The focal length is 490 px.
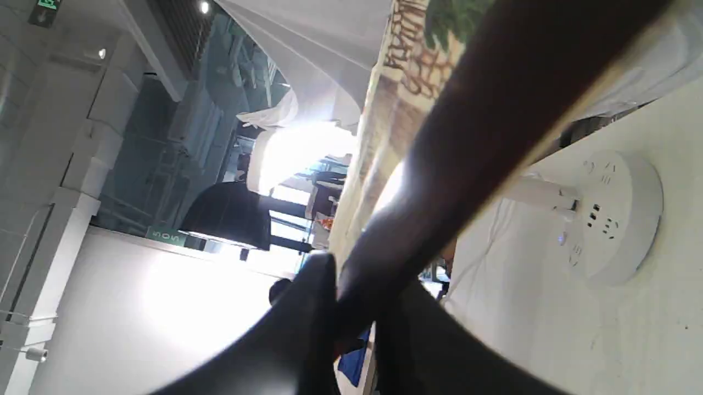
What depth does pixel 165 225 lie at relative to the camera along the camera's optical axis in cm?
493.0

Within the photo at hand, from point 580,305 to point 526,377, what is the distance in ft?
1.792

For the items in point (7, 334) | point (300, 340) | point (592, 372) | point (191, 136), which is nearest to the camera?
point (300, 340)

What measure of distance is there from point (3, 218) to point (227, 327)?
1857 millimetres

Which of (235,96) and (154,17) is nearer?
(154,17)

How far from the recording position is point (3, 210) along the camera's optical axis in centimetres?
371.8

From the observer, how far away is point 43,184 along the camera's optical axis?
3803 mm

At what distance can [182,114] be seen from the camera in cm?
504.9

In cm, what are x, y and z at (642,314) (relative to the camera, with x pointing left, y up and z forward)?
(-26.1, -11.8, 45.0)

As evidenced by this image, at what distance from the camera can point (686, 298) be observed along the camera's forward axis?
0.406 metres

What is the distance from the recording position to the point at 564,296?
1.921 feet

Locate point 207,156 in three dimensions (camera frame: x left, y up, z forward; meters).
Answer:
(1.563, 0.300, 5.231)

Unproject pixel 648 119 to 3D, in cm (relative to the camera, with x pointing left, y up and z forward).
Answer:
(-31.9, 7.1, 53.9)

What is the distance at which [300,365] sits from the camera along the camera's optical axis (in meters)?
0.068

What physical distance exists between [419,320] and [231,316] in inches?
160.11

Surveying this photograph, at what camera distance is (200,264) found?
399.3 cm

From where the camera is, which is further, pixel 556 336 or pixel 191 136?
pixel 191 136

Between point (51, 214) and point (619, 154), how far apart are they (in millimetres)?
4123

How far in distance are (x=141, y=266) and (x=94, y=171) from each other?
0.844 metres

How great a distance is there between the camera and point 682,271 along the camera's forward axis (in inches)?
16.54

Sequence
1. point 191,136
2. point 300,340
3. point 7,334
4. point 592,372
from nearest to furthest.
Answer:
point 300,340
point 592,372
point 7,334
point 191,136

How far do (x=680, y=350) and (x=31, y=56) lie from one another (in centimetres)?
464.4

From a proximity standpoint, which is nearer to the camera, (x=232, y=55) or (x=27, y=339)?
(x=27, y=339)
